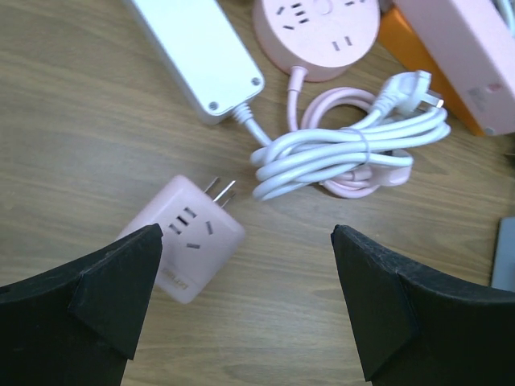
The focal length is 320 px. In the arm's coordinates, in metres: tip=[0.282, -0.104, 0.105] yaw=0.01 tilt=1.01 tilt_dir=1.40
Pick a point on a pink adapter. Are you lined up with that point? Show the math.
Pink adapter: at (187, 241)
Spot straight below the gripper: (232, 231)
Error right in the picture ≈ -0.026 m
Error up in the picture ≈ -0.006 m
Picture right, in the arm's axes = (cos(yaw), sin(yaw)) = (cos(0.01), sin(0.01)) = (1.000, 0.010)
Picture up, in the arm's axes = (-sin(yaw), cos(yaw)) = (-0.010, 1.000)
Move = error right × picture right + error up × picture up = -0.026 × (1.000, 0.010) + (-0.006) × (-0.010, 1.000) = (-0.026, -0.006) m
Goal = tip + move = (0.282, -0.104) + (-0.026, -0.006) = (0.256, -0.110) m
Distance to move = √((-0.026)² + (-0.006)²) = 0.027 m
Lined up (within 0.02 m)? 0.027 ≥ 0.02, so no
